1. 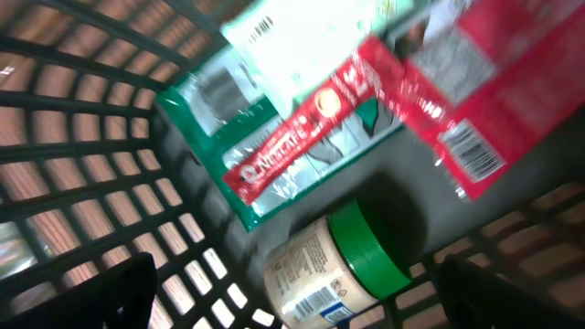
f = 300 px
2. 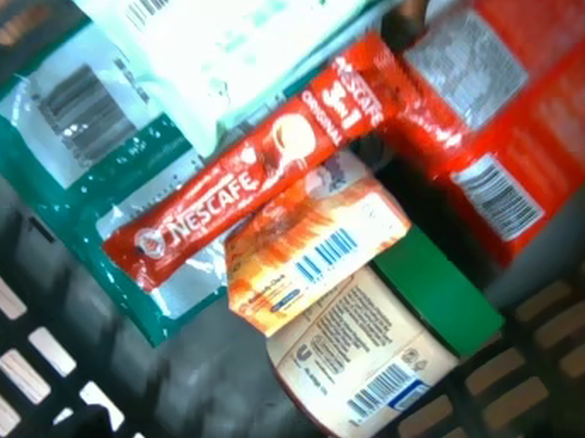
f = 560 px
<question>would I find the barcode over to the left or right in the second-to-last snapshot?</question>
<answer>right</answer>
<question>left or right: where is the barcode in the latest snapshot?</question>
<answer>right</answer>
